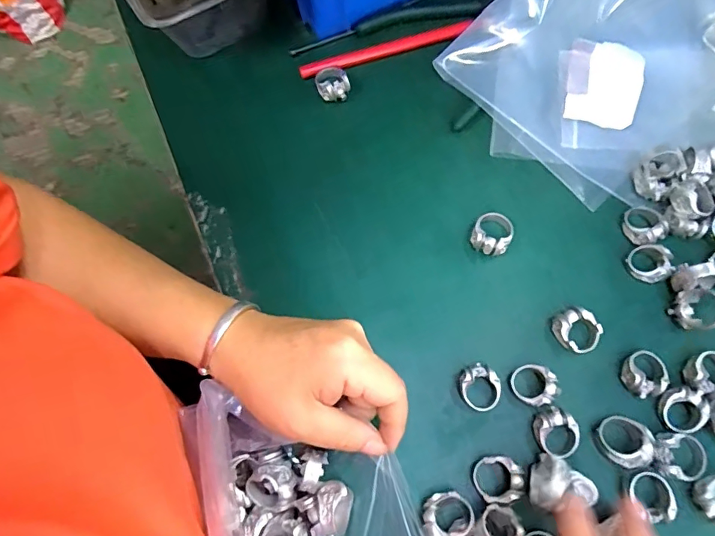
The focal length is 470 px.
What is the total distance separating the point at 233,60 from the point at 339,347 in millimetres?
291

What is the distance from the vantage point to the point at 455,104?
14.50 inches

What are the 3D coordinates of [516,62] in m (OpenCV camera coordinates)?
(0.124, -0.160, 0.363)

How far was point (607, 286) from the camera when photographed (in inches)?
12.89

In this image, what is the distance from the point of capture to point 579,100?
13.81 inches

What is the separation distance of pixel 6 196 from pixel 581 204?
1.152 feet

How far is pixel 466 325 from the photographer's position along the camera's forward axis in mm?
329

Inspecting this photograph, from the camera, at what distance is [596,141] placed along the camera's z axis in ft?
1.16

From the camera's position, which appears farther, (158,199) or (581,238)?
(158,199)

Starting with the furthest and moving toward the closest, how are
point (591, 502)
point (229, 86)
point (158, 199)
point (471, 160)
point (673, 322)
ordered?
point (158, 199) > point (229, 86) > point (471, 160) > point (673, 322) > point (591, 502)

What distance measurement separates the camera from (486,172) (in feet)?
1.18

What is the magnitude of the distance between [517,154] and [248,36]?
0.806 ft

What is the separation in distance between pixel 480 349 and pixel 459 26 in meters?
0.26

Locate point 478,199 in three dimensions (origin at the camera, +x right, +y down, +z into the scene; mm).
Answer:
(92, -52, 352)

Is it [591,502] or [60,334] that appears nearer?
[60,334]

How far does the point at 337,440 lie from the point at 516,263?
0.571 ft

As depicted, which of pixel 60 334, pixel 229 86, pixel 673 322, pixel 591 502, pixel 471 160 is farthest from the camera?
pixel 229 86

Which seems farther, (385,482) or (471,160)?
(471,160)

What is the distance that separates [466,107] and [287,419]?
10.39 inches

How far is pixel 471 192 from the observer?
1.172 ft

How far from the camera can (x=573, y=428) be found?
0.29m

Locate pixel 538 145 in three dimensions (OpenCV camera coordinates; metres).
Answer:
(0.138, -0.092, 0.352)

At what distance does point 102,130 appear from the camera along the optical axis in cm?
137.7
